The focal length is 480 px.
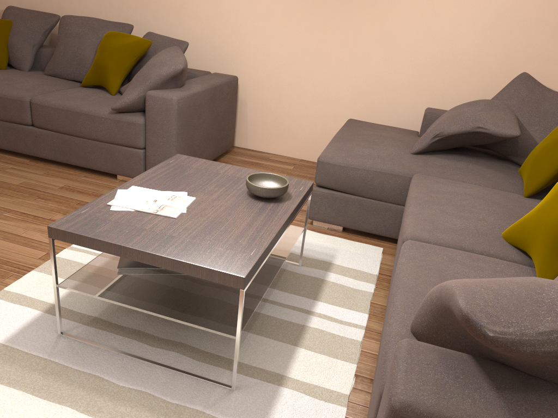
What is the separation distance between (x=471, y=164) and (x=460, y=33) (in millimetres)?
1412

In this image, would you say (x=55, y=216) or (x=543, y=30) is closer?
(x=55, y=216)

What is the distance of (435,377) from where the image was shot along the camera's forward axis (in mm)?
1105

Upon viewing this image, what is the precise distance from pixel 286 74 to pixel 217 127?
35.2 inches

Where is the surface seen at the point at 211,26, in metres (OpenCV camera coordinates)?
(-0.66, -1.76, 4.67)

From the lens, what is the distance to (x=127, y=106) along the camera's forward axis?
142 inches

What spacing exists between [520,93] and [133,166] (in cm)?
295

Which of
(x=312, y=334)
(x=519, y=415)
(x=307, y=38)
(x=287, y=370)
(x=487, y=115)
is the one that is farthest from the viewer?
(x=307, y=38)

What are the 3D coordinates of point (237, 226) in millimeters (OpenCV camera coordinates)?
(-184, 78, 2128)

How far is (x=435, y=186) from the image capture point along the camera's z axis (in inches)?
113

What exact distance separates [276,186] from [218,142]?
1.99 metres

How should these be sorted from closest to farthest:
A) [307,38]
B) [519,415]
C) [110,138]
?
[519,415], [110,138], [307,38]

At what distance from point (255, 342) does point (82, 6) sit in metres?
4.29

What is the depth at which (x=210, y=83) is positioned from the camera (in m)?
4.05

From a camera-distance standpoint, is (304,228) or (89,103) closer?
(304,228)

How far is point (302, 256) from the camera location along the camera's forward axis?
9.60 ft

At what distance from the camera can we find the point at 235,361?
1.93 meters

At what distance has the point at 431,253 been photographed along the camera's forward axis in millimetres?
2106

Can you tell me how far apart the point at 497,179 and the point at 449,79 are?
1.45 metres

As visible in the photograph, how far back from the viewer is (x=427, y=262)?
6.63 feet

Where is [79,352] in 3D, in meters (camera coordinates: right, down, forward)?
(-0.87, 0.62, 2.10)

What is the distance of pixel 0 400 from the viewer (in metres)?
1.82

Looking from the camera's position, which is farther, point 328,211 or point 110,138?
point 110,138
